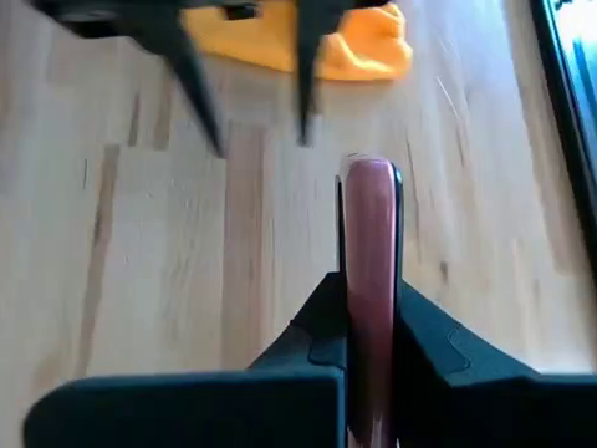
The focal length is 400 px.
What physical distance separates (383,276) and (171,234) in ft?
0.81

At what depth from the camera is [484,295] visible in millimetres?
371

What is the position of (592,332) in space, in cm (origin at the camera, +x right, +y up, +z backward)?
(32.0, -11.8, -40.4)

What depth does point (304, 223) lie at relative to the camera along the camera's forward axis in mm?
331

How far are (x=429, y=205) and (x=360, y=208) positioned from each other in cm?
32.4

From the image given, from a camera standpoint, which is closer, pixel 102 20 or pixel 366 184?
pixel 366 184

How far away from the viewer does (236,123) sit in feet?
1.11

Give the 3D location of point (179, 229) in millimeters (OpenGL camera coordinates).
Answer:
(-85, -4, -299)

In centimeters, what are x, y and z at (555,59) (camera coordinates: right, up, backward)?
(33.8, 21.7, -49.5)

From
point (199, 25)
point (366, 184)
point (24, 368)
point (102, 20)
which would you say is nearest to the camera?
point (366, 184)

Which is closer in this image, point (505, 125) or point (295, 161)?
point (295, 161)

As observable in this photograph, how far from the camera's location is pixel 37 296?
0.861ft

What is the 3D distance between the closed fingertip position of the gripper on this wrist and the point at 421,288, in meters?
0.26

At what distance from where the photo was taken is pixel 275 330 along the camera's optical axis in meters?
0.30

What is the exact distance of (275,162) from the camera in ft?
1.11

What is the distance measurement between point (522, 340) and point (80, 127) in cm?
42.5

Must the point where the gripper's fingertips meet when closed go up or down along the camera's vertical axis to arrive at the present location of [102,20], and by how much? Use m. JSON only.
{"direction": "up", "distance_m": 0.110}

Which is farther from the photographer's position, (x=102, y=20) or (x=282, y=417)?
(x=102, y=20)

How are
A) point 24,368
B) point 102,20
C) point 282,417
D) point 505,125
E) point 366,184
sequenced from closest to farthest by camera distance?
point 282,417 < point 366,184 < point 102,20 < point 24,368 < point 505,125

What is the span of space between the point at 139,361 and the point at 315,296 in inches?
8.78

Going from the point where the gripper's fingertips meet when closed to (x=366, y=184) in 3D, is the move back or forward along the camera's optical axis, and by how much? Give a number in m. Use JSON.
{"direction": "back", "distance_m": 0.033}

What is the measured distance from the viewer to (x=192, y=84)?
19.4 centimetres

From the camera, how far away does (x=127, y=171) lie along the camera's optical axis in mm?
300

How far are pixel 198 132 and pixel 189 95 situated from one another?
5.25 inches

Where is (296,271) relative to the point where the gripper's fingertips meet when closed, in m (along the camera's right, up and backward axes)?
(-0.021, -0.019, -0.211)

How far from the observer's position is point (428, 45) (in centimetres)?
44.0

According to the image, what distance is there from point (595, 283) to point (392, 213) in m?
0.48
